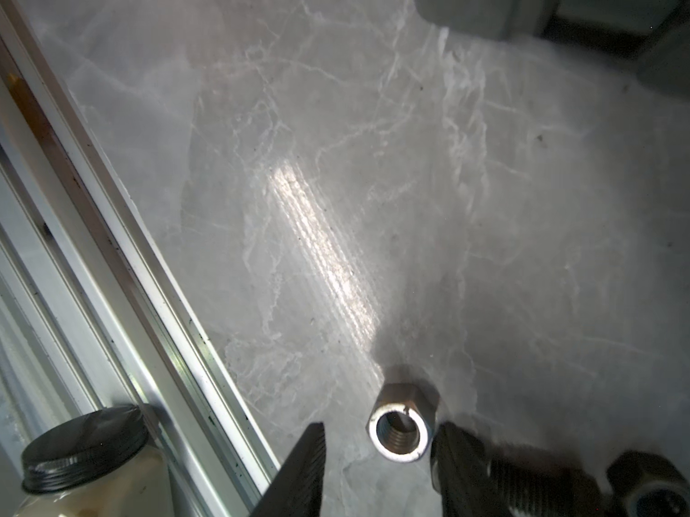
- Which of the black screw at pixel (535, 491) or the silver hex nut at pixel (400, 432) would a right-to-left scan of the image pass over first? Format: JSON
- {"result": "the black screw"}
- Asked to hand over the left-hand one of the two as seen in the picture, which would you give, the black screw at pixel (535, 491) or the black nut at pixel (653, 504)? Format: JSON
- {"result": "the black screw"}
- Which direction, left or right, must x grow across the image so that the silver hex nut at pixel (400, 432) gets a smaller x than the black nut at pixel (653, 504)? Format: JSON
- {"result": "right"}
